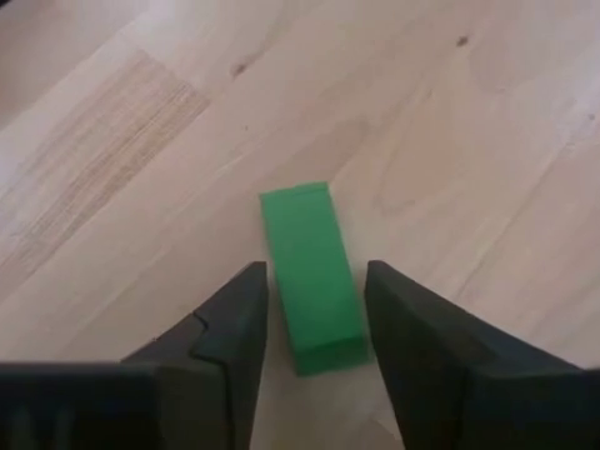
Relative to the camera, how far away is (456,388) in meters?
0.064

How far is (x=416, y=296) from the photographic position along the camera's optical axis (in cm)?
8.7

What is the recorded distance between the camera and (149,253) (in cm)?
10.1

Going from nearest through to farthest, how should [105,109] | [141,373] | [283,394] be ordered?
[141,373]
[283,394]
[105,109]

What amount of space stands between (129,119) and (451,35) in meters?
0.098

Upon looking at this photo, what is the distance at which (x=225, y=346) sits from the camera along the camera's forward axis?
0.213 ft

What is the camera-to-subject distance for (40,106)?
114 millimetres

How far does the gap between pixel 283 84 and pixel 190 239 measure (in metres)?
0.052

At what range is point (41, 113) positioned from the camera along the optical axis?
11.3 centimetres

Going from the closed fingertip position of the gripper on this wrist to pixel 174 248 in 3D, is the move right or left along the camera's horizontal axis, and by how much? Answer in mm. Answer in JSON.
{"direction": "left", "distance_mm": 36}

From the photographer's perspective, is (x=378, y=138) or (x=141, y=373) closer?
(x=141, y=373)

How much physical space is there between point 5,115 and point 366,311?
117mm

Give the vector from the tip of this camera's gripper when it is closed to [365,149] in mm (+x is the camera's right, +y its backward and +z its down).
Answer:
(14, -1, -38)

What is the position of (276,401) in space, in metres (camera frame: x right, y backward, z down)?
(-0.005, -0.092, 0.040)

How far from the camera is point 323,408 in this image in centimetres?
9.2

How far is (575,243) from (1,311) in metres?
0.144

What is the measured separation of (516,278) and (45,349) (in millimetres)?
115

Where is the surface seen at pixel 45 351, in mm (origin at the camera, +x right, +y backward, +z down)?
(-61, -94, 31)

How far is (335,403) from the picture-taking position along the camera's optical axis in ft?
0.303

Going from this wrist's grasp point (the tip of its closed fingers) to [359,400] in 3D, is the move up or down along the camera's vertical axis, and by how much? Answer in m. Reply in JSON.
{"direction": "down", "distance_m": 0.022}

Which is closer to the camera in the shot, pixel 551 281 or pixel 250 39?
pixel 551 281

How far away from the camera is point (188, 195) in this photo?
0.106m

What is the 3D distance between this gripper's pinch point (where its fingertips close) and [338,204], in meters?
0.024

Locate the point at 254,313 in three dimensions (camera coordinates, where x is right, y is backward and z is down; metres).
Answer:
(-0.009, -0.083, 0.018)

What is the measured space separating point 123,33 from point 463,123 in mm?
105

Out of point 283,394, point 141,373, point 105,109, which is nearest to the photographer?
point 141,373
